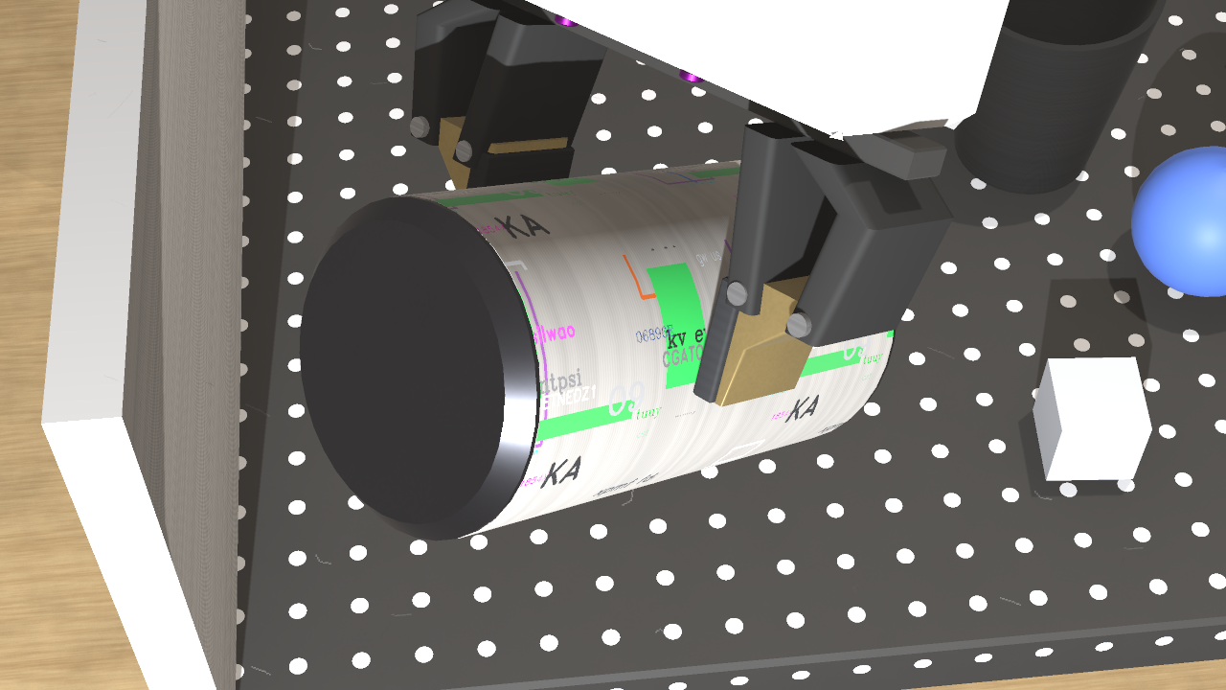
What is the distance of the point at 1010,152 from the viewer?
2.488 ft

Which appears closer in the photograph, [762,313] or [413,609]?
[762,313]

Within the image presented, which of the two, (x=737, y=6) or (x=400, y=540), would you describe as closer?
(x=737, y=6)

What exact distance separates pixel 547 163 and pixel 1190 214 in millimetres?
363

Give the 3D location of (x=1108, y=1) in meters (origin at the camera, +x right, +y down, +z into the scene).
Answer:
(0.194, -0.134, 0.758)

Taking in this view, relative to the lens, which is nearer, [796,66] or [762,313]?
[796,66]

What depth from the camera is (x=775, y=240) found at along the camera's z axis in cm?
36.5

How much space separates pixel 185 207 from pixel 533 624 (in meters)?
0.182

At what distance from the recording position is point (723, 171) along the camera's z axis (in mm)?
420

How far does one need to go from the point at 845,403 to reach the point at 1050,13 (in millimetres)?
396

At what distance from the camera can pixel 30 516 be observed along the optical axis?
5.062 feet

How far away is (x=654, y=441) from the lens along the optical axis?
0.379 meters

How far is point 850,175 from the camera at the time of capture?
35.0 cm

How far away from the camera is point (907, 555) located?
67.7 cm

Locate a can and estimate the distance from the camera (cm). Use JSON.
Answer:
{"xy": [541, 348], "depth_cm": 34.8}

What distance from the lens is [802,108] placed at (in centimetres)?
34.3

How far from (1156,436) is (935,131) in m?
0.166

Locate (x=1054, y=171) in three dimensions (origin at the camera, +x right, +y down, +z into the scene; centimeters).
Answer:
(17.4, -6.9, 76.6)
